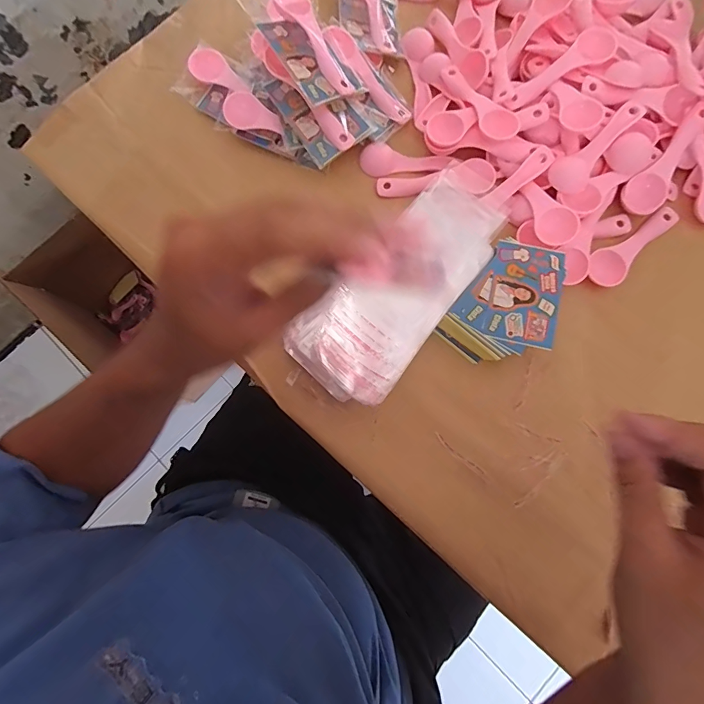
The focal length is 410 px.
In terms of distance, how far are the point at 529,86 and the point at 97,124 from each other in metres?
0.43

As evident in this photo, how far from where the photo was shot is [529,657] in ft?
1.67

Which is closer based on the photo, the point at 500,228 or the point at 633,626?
the point at 633,626

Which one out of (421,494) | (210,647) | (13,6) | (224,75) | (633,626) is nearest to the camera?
(633,626)

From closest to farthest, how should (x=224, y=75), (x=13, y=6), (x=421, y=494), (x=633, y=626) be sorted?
1. (x=633, y=626)
2. (x=421, y=494)
3. (x=224, y=75)
4. (x=13, y=6)

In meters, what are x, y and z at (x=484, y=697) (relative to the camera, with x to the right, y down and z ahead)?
(0.163, 0.426, 0.501)

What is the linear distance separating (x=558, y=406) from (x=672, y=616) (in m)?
0.19

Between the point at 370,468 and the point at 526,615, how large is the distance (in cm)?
17.6

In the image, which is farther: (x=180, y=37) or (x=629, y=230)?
(x=180, y=37)

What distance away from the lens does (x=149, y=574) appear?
0.28 m

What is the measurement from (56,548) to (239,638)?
140 mm

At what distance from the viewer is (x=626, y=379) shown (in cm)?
38.1

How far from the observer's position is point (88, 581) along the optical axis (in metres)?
0.26

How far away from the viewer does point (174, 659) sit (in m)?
0.25

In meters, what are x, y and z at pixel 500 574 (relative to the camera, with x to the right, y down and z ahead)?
(0.126, 0.189, 0.346)

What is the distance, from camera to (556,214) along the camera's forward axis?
0.37 meters

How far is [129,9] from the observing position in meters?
0.88

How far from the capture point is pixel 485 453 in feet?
1.17

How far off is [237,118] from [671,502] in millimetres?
471

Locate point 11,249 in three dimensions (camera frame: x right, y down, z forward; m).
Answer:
(-0.935, -0.282, 1.117)

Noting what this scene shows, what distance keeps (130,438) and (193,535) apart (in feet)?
0.32

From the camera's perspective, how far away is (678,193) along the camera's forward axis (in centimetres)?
40.2

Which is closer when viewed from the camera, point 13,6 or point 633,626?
point 633,626
